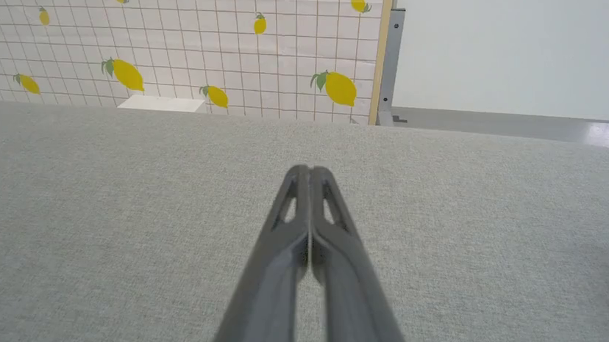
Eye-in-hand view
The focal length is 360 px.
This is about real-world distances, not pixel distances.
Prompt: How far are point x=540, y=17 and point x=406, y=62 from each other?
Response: 35.2 cm

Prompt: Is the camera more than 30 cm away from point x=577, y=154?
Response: yes

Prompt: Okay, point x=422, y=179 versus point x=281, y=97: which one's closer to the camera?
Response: point x=422, y=179

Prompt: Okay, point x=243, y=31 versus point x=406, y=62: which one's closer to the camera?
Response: point x=243, y=31

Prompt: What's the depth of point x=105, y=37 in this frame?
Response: 93.0 cm

